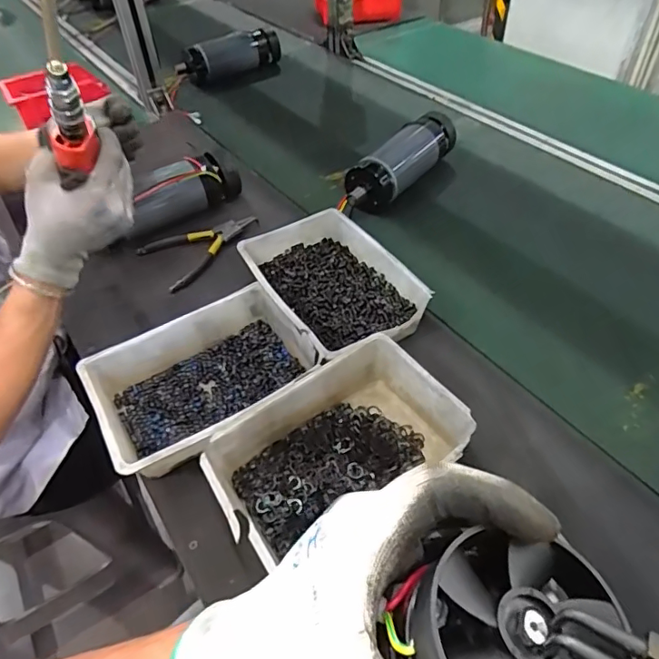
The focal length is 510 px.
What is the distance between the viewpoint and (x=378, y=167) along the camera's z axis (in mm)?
720

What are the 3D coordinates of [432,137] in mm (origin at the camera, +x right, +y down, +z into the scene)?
(162, -301, 801)

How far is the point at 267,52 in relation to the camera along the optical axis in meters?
1.149

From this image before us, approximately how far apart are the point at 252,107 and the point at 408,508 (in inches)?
40.73

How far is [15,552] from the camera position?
1.217 m

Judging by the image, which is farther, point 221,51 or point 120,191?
point 221,51

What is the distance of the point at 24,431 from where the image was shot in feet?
2.055

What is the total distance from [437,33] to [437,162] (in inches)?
25.31

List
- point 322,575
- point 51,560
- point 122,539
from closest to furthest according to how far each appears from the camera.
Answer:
1. point 322,575
2. point 122,539
3. point 51,560

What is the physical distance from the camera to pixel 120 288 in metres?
0.659

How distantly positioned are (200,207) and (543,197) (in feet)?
1.659

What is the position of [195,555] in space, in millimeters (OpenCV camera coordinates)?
(-109, 184, 417)

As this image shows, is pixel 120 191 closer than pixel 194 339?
Yes

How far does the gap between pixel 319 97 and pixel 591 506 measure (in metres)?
0.949

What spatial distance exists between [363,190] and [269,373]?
32.6 centimetres

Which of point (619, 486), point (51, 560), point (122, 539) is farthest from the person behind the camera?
point (51, 560)

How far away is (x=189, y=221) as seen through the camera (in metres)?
0.731

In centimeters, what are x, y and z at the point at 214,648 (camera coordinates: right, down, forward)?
(-5.2, 14.6, 23.3)

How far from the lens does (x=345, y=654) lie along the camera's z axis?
0.191m

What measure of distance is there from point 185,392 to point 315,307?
171mm

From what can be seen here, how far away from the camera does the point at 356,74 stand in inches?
43.25

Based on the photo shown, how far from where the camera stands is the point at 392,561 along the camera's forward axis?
0.199 m
